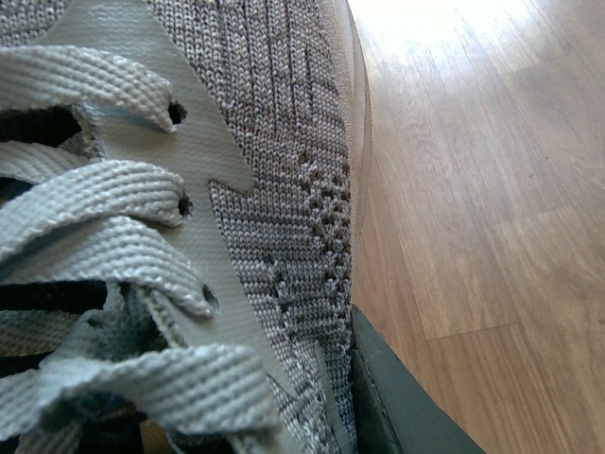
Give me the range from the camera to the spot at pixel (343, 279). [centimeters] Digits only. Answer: 8.4
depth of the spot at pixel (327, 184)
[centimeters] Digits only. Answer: 8.5
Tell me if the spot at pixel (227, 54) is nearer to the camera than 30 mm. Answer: nope
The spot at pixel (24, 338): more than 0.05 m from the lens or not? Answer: yep
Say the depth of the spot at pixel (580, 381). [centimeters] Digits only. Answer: 37.9
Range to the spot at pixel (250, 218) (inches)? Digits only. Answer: 2.8
